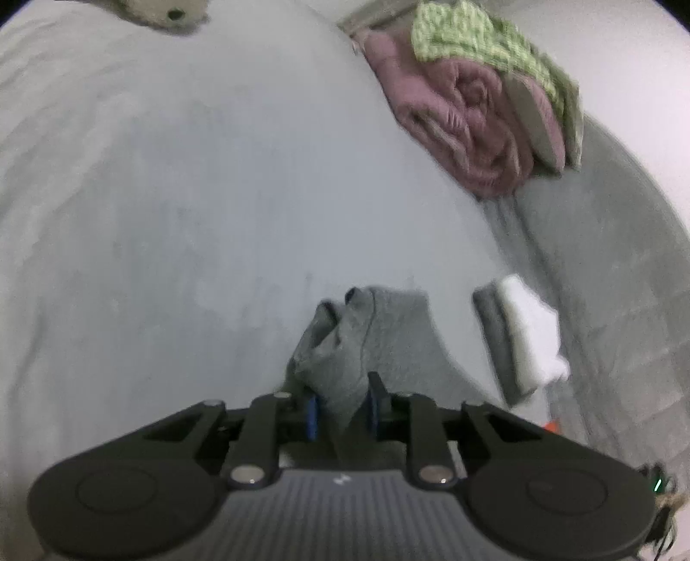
In this image, the point at x=304, y=128 is behind the point at x=498, y=437 by roughly 9.7in.
Judging by eye, the point at x=249, y=436 is 2.9in from the camera.
The z-distance from the camera to the point at x=72, y=330 is 3.8in.
